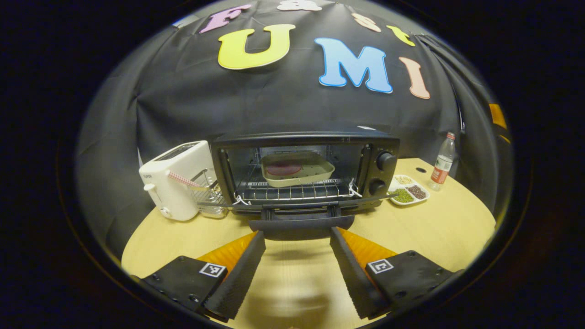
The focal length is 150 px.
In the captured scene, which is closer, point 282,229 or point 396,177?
point 282,229

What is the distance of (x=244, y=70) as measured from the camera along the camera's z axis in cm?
43.4

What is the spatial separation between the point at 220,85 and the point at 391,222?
76.6 centimetres

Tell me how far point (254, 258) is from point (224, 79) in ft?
2.120

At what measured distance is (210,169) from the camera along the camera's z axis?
379mm

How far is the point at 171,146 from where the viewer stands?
52.7cm

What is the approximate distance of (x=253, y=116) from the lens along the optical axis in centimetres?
52.6

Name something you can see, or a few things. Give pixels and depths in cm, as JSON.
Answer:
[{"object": "door handle", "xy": [300, 224], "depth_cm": 14.5}]

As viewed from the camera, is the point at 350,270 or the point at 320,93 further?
the point at 320,93

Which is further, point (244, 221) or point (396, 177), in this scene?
point (396, 177)

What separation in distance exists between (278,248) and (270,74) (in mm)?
631

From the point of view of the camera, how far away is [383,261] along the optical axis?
6.1 cm

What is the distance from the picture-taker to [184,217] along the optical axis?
275 mm

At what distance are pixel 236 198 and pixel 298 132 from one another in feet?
0.650

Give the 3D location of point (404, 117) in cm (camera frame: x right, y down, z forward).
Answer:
(56.6, -29.0, 54.1)

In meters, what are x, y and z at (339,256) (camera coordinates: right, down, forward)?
(0.040, 0.088, 0.101)

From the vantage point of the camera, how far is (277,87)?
48.4cm

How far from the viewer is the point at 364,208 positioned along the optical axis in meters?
0.298
